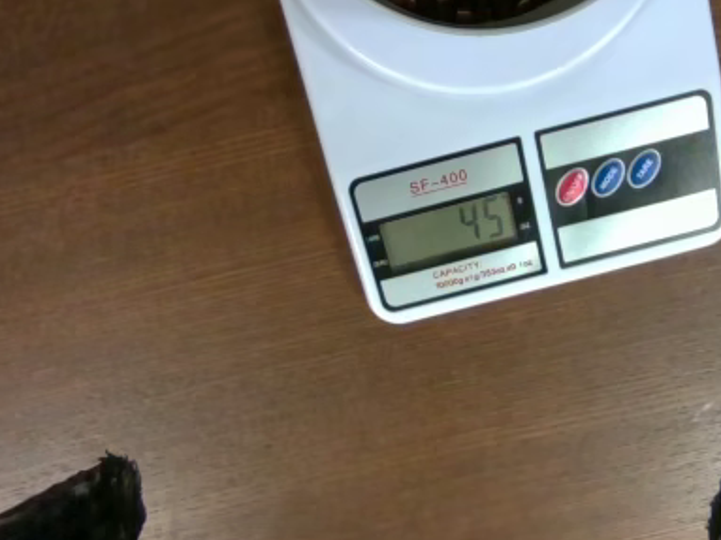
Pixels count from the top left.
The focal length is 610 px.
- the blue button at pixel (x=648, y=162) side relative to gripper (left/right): Right.
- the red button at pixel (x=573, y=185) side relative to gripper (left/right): Right.
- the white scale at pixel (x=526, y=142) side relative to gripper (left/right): Right.
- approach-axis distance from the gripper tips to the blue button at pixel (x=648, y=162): 0.164 meters.
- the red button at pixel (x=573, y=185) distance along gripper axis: 0.162 meters.
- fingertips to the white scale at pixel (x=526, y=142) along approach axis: 0.163 meters.
